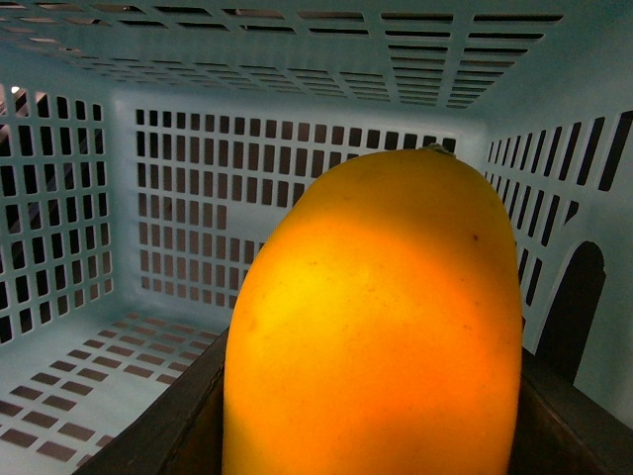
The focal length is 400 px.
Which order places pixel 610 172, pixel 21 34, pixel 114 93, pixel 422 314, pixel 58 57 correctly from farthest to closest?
pixel 114 93 → pixel 58 57 → pixel 21 34 → pixel 610 172 → pixel 422 314

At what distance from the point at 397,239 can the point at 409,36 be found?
0.10 metres

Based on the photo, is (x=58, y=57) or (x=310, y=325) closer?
(x=310, y=325)

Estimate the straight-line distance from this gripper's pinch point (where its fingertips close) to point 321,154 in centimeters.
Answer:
21.5

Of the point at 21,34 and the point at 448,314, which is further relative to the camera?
the point at 21,34

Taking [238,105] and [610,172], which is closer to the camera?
[610,172]

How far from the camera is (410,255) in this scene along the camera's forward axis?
0.07 metres

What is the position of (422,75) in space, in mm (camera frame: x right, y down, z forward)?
(49, -77, 182)

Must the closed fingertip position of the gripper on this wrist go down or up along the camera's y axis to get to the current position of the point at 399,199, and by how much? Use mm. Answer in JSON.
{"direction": "up", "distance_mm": 30}

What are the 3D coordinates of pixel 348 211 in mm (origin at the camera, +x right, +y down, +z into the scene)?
(6, -6, 70)

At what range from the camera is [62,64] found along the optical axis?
10.49 inches

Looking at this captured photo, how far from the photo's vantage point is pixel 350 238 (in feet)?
0.22

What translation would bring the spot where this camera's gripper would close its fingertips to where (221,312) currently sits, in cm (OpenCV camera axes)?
(-9.5, 4.1, 25.7)

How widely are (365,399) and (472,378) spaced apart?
18 mm

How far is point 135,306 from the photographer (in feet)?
1.22

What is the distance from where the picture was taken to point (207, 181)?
1.077ft

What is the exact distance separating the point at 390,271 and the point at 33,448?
277 mm

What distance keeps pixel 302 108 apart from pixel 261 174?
0.201 feet

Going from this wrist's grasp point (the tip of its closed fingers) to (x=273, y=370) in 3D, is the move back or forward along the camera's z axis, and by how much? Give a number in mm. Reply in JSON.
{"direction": "back", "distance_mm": 33}

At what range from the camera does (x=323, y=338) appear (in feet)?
0.21

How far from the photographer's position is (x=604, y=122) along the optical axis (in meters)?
0.12

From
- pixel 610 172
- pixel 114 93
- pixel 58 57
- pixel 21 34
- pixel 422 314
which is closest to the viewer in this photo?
pixel 422 314

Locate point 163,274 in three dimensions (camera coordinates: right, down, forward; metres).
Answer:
(-0.142, 0.030, 0.363)

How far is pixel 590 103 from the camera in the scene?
0.402 feet

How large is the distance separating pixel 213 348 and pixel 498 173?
0.21 metres

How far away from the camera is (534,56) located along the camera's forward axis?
13.6 centimetres
